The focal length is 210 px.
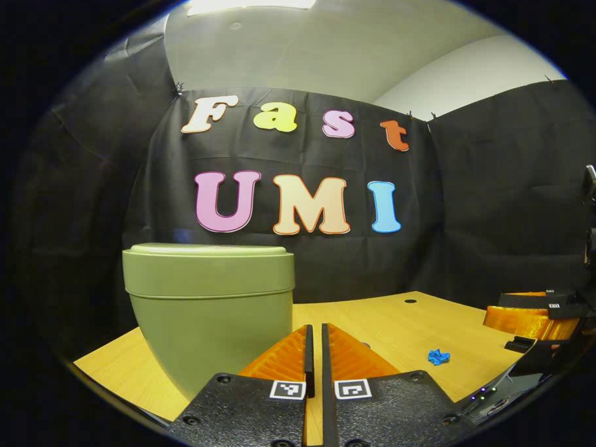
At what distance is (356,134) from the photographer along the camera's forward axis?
3.238 ft

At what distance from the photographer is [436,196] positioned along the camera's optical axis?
922mm

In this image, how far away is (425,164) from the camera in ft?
3.16

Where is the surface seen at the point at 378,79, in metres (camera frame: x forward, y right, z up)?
(1.569, 0.799, 1.784)

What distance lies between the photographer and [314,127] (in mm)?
975

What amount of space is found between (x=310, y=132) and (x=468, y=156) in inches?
33.93

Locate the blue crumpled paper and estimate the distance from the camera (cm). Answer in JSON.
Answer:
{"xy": [439, 357], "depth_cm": 25.9}

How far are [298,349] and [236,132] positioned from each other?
3.413 feet

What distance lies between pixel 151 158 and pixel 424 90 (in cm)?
206.2

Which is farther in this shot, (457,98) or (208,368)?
(457,98)

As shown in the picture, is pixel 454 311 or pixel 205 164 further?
pixel 205 164

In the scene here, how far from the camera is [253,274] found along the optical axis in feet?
0.62

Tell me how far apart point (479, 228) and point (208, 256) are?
103.0 centimetres

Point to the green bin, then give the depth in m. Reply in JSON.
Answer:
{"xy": [209, 312], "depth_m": 0.168}

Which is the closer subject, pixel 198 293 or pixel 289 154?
pixel 198 293

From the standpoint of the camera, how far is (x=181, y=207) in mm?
805

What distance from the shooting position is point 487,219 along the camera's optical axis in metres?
0.63

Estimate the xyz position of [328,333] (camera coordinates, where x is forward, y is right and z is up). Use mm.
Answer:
(130, 20, -92)

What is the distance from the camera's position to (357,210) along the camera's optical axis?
91.4cm
